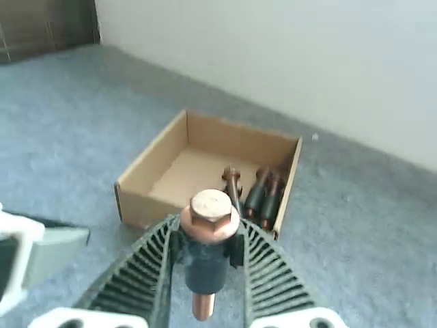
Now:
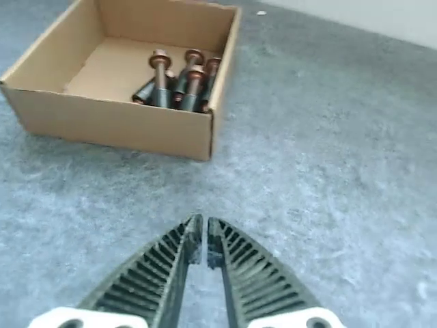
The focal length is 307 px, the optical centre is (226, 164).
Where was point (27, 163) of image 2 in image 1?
[118, 250]
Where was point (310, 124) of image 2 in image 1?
[357, 247]
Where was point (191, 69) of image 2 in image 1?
[261, 187]
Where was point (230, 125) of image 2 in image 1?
[283, 238]
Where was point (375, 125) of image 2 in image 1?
[418, 257]
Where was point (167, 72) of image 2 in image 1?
[236, 184]
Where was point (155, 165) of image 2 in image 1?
hidden
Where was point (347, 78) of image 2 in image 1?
[391, 207]
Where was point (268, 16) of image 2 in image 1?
[319, 140]
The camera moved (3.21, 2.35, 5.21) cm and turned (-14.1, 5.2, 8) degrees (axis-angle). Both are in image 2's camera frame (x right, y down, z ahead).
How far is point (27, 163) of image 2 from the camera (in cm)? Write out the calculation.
Match in image 1: (118, 250)
Lens distortion: small
With the camera's turn undone = (118, 250) rotated by (14.1, -5.2, -8) degrees = (99, 190)
Disparity in x = 99 - 27 = 72 px
Pixels from centre = 99 - 226 = -127 px
Depth = (focal length * move right - pixels from centre * move ahead) / disparity = (307 * 3.21 - (-127) * 5.21) / 72 = (985.47 - (-661.67)) / 72 = 1647.14 / 72 = 22.9 cm
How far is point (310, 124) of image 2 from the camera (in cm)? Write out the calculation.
Match in image 1: (357, 247)
Lens distortion: small
With the camera's turn undone = (357, 247) rotated by (14.1, -5.2, -8) degrees = (327, 152)
Disparity in y = 152 - 124 = 28 px
Pixels from centre = 152 - 164 = -12 px
Depth = (focal length * move down - pixels from centre * move ahead) / disparity = (307 * 2.35 - (-12) * 5.21) / 28 = (721.45 - (-62.52)) / 28 = 783.97 / 28 = 28.0 cm
